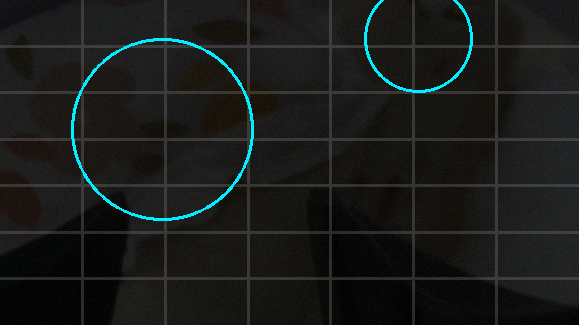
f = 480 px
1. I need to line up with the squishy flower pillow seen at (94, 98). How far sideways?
left 0.076 metres
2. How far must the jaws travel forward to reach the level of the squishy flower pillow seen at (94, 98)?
approx. 0.097 metres
